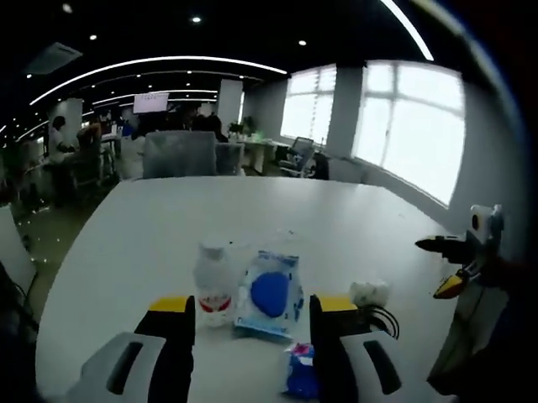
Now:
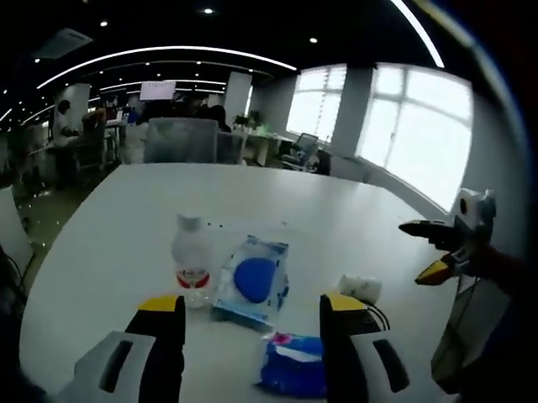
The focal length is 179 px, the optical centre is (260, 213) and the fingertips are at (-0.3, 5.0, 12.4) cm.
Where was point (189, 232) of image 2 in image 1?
[212, 260]
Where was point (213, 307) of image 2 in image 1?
[234, 326]
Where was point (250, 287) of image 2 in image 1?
[267, 302]
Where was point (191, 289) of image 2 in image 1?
[213, 312]
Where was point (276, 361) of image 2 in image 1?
[300, 370]
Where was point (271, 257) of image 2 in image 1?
[284, 271]
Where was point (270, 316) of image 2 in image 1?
[289, 328]
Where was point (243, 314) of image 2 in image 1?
[263, 330]
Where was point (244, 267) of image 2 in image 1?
[259, 283]
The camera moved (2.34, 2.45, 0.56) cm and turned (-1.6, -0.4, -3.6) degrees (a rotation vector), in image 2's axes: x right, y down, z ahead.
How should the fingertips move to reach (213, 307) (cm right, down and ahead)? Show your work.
In image 1: (234, 326)
Lens distortion: too large to triangulate
Estimated depth ≈ 26.6 cm
Right of the camera ≈ -8.1 cm
Down from the camera ≈ 15.9 cm
From the fingertips = (right, down, depth) - fingertips = (-8.1, 15.9, 26.6) - (-0.3, 5.0, 12.4) = (-7.8, 10.9, 14.2) cm
Would the fingertips close on that exact spot? no
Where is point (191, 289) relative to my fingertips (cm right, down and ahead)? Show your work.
In image 1: (213, 312)
Lens distortion: too large to triangulate
Estimated depth ≈ 22.8 cm
Right of the camera ≈ -10.0 cm
Down from the camera ≈ 10.9 cm
From the fingertips = (right, down, depth) - fingertips = (-10.0, 10.9, 22.8) - (-0.3, 5.0, 12.4) = (-9.7, 5.9, 10.4) cm
Would the fingertips close on that exact spot? no
